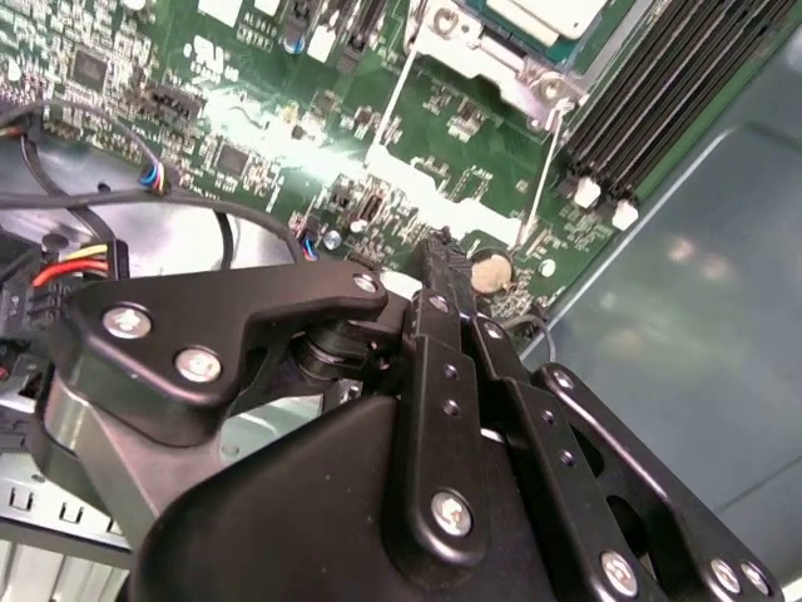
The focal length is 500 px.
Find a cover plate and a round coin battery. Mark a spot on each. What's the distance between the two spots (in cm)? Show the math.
Cover plate: at (483, 55), depth ≈ 17.6 cm
Round coin battery: at (493, 271), depth ≈ 22.8 cm
Offset in the image plane ≈ 7.5 cm
Depth offset = 22.8 - 17.6 = 5.2 cm
Total distance = √(offset in the image plane² + depth offset²) = √(7.5² + 5.2²) = 9.1 cm
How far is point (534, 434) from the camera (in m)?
0.09
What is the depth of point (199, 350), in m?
0.07
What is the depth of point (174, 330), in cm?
7.3
